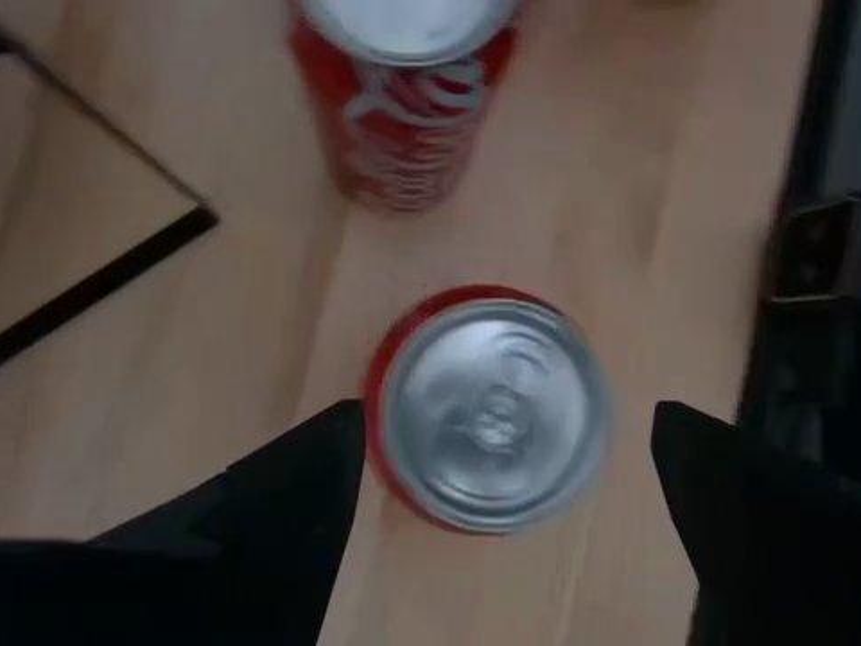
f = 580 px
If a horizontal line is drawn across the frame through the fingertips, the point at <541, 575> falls below it.
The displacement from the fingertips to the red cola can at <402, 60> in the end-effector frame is 1.0 inches to the left, 2.7 inches up and 2.3 inches forward.
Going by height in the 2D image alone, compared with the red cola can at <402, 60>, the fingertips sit lower.
